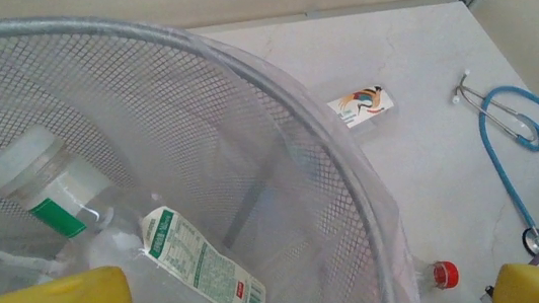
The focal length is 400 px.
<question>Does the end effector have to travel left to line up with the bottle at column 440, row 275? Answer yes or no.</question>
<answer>No</answer>
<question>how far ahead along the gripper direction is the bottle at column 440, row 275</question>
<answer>27.8 cm</answer>
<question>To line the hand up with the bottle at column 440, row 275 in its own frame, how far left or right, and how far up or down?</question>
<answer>15.4 cm to the right and 27.1 cm down</answer>
